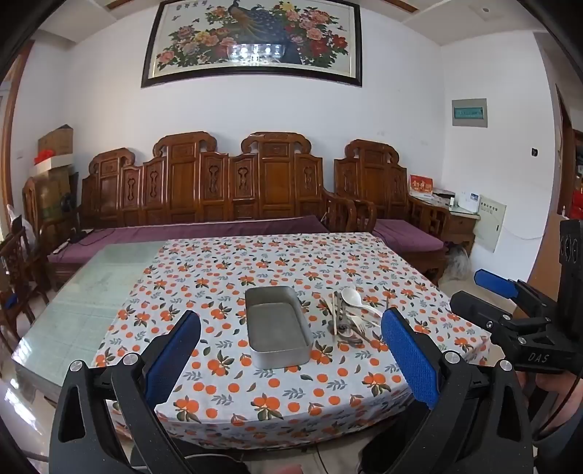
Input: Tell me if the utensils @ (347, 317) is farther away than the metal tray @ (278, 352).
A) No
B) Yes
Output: B
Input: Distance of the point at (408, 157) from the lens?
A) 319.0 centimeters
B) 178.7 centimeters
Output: B
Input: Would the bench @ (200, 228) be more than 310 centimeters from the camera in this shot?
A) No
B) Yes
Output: A
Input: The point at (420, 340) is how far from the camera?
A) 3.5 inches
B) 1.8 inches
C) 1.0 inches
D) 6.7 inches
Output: A
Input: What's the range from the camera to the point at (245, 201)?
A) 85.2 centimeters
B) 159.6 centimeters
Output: B
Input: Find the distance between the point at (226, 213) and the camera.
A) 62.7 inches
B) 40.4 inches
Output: A
